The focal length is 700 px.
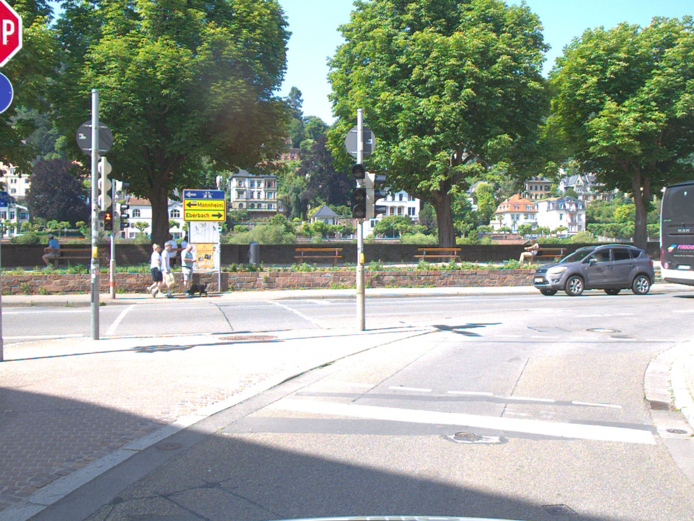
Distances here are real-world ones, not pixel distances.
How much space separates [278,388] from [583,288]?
1768 centimetres

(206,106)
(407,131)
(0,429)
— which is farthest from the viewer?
(407,131)

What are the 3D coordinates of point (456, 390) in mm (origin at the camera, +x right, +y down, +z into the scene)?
(1302, 1465, 8265)

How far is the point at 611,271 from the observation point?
23.8m

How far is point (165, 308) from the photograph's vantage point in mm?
19721

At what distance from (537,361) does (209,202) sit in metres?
17.6

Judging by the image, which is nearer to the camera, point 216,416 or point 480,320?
point 216,416

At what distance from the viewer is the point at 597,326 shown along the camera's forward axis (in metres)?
14.9

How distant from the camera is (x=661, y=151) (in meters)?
36.6

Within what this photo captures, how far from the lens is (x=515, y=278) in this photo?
1144 inches

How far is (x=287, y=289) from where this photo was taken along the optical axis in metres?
26.6

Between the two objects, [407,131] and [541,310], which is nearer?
[541,310]

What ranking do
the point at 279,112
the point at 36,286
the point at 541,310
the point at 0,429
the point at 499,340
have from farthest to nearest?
1. the point at 279,112
2. the point at 36,286
3. the point at 541,310
4. the point at 499,340
5. the point at 0,429

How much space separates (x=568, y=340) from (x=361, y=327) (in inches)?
153

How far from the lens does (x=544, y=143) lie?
34731mm

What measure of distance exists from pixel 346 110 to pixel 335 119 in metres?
5.08

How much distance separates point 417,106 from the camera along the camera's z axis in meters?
33.6

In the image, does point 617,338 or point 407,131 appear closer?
point 617,338

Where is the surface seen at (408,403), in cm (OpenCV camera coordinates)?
(66, 146, 750)

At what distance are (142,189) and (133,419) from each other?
24226 mm

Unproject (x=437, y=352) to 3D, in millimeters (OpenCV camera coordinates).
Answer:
(1437, 1391, 11057)

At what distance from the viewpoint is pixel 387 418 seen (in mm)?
6826

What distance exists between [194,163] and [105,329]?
20222 millimetres
